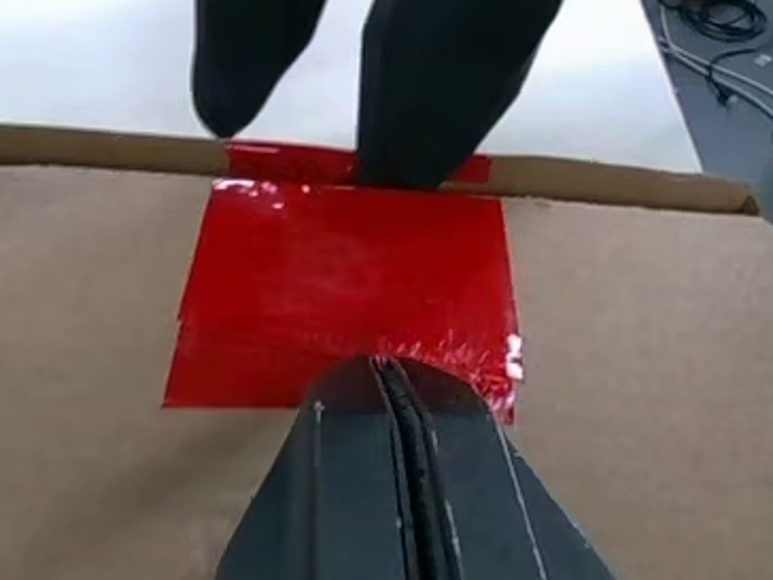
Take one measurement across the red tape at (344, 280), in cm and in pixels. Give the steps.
True span ~ 4.4 cm
Endpoints: (189, 273), (512, 289)
Span in pixels = sqrt((512 - 189)**2 + (289 - 273)**2) = 323 px
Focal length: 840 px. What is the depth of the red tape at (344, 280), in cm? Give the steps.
Distance = focal length * true span / span in pixels = 840 * 4.4 / 323 = 11.4 cm
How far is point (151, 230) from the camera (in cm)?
11.8
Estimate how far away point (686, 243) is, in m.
0.122
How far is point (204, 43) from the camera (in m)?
0.160
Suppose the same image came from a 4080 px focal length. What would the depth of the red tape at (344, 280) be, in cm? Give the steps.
Distance = focal length * true span / span in pixels = 4080 * 4.4 / 323 = 55.6 cm
